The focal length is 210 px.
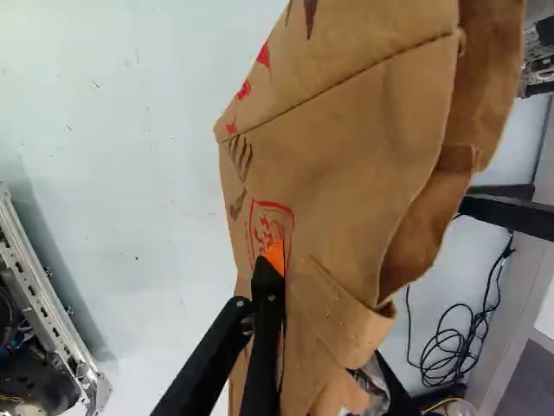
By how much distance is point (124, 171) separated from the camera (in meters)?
0.405

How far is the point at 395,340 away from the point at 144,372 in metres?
0.759

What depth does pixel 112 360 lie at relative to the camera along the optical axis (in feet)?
1.703

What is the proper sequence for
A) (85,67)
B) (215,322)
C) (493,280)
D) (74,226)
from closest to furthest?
1. (215,322)
2. (85,67)
3. (74,226)
4. (493,280)

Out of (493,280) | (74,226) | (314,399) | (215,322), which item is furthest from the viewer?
(493,280)

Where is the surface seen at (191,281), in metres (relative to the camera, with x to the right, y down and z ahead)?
(-0.226, 0.156, 0.498)

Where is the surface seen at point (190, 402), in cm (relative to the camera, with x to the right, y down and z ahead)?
(-3.7, 7.3, 8.0)

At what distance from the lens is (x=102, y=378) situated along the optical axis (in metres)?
0.467

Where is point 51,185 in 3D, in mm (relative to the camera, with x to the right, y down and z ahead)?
(-449, -61, 384)

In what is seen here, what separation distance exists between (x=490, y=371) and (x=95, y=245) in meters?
1.390

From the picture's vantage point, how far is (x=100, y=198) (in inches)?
16.26

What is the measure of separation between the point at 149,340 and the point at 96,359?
0.472 feet

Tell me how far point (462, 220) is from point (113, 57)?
0.919m

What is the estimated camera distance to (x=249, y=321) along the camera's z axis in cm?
12.3

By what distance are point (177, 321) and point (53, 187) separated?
15.43 inches

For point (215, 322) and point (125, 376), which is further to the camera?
point (125, 376)

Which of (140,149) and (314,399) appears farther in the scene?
(140,149)

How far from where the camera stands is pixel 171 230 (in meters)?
0.458

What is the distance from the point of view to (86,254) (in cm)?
44.0

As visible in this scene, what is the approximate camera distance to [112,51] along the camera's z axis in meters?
0.353

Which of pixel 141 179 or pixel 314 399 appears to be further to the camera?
pixel 141 179

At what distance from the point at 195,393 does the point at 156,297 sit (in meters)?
0.510

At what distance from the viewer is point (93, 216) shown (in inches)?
16.59
